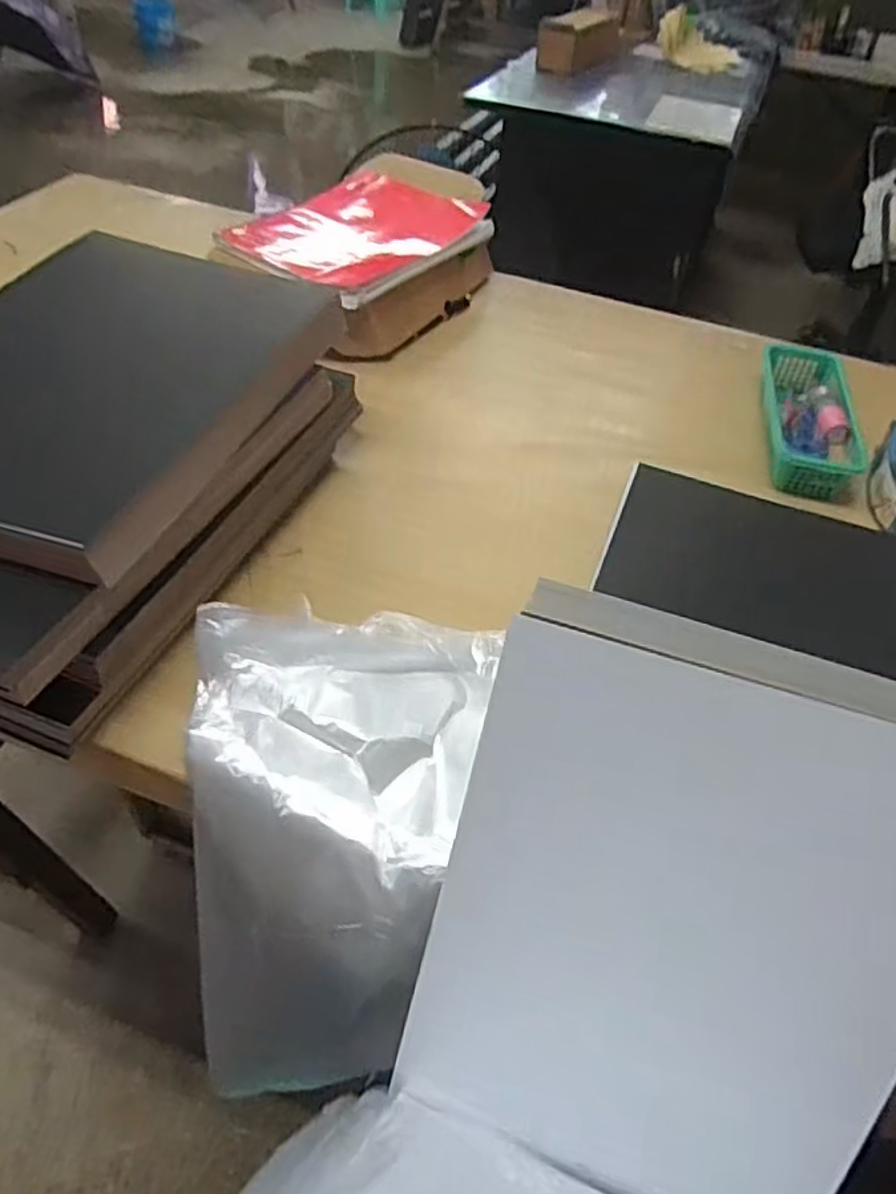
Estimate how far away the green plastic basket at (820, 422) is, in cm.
80.7
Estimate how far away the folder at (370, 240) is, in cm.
91.5
